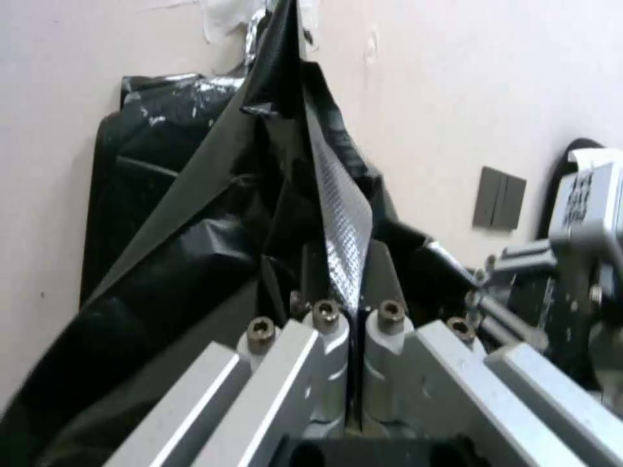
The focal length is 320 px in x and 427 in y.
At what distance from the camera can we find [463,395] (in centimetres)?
7.2

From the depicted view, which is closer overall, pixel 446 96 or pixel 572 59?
pixel 446 96

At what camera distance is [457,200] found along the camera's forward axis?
0.55m

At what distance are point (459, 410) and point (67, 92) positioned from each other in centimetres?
31.0

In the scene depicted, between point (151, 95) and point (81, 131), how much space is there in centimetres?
6.5

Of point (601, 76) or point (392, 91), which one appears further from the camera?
point (601, 76)

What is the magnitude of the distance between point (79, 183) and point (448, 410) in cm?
30.3

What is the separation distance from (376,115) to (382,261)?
31.6 centimetres

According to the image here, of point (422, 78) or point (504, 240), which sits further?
point (504, 240)

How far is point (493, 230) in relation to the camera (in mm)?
640

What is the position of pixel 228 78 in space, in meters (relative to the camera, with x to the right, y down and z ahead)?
(-0.072, -0.103, 0.274)

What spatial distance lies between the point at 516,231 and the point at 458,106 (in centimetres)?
32.5

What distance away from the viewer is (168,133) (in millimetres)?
254

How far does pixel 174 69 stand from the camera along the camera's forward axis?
282mm

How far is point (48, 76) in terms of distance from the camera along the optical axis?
0.24m

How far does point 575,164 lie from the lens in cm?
72.0

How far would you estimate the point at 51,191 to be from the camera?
257 mm

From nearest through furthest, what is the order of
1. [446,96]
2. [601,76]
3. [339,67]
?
[339,67]
[446,96]
[601,76]

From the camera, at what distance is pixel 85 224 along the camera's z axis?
0.895 ft

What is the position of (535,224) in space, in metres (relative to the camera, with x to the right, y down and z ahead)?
(0.523, -0.022, 0.733)

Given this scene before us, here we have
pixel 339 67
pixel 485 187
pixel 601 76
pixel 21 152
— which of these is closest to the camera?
pixel 21 152

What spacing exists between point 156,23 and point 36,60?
8.9 cm

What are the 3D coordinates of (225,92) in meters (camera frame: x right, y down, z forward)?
(-0.074, -0.094, 0.274)
